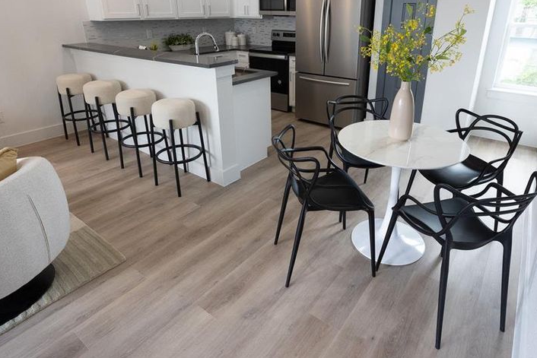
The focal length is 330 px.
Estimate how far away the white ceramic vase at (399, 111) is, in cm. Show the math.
Endpoints: (406, 81), (399, 141)
Real size ~ 37.7 cm
Size in the image = sqrt((406 - 399)**2 + (141 - 81)**2) = 60 px
Depth = focal length * real size / size in the image = 330 * 37.7 / 60 = 207.4 cm
